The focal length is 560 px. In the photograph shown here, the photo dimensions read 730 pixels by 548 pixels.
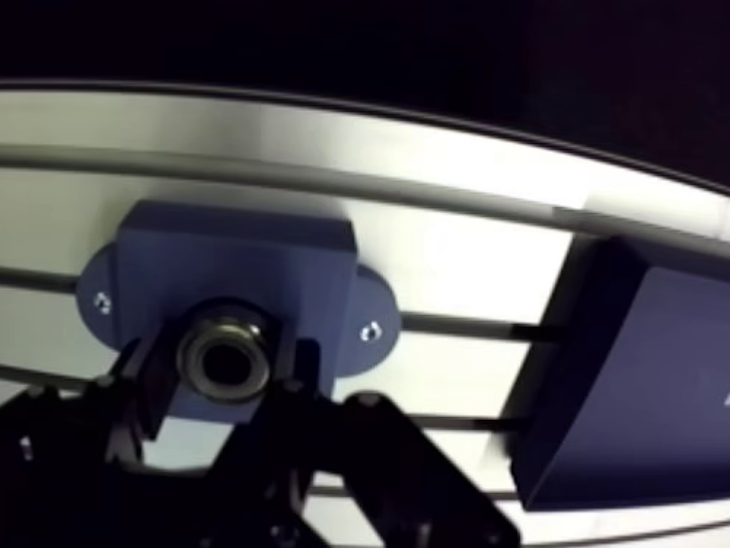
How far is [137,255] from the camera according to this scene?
16.2 centimetres

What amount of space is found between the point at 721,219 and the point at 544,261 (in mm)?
87

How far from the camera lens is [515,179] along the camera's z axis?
0.617 ft

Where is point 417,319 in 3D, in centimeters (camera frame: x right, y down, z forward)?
(2.1, 1.8, 21.9)

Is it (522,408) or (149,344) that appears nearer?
(149,344)

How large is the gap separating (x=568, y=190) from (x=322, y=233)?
90 millimetres

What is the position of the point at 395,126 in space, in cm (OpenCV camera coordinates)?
(1.0, -4.8, 17.6)

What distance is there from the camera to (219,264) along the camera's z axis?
167 mm

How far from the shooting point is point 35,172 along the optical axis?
170mm

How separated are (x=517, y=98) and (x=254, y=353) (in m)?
0.120

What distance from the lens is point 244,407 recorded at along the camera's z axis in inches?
7.41

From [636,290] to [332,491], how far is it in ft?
0.551

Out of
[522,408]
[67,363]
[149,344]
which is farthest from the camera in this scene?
[522,408]

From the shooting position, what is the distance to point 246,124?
0.563 ft

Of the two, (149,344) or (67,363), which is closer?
(149,344)

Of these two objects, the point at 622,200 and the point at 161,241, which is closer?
the point at 161,241

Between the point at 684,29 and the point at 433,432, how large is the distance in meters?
0.196

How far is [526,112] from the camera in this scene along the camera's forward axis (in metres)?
0.180

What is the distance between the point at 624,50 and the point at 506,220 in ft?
0.253

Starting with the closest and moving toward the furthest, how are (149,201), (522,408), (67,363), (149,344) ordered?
1. (149,344)
2. (149,201)
3. (67,363)
4. (522,408)

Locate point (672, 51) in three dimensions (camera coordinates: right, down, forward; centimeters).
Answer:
(11.4, -8.2, 17.1)

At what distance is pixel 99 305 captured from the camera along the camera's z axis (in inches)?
7.30

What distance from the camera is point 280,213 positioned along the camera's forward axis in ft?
0.613
